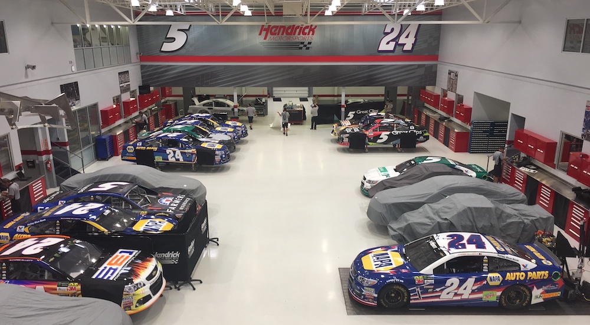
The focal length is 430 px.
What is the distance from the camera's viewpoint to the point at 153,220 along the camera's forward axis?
798 centimetres

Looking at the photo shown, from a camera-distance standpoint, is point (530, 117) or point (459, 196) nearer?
point (459, 196)

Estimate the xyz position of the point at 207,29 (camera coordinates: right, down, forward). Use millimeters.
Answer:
(-4167, -6357, 20453)

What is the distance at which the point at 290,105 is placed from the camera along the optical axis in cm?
2281

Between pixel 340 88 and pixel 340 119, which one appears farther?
pixel 340 88

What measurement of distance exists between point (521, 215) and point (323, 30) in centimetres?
1467

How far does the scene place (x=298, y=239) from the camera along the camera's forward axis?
369 inches

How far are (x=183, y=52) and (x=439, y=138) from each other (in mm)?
12758

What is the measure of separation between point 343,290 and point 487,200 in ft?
11.2

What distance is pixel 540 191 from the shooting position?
35.8 ft

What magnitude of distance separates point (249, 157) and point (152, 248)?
30.5 ft

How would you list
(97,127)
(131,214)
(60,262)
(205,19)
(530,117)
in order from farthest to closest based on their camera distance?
(205,19), (97,127), (530,117), (131,214), (60,262)

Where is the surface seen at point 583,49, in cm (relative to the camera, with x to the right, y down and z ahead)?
(688, -271, 1020)

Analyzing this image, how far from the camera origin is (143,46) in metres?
20.8

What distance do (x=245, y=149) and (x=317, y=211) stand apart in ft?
24.0

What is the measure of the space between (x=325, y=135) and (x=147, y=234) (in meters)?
13.6

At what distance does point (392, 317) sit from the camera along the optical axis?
6.65m

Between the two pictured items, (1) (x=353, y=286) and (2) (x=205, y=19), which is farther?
(2) (x=205, y=19)

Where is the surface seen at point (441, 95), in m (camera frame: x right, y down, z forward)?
(7.03, -3.24, 20.56)

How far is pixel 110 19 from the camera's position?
693 inches

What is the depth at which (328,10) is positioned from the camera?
16297 millimetres

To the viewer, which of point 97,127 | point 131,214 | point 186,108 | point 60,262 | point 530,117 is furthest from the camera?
point 186,108

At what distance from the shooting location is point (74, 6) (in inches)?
579
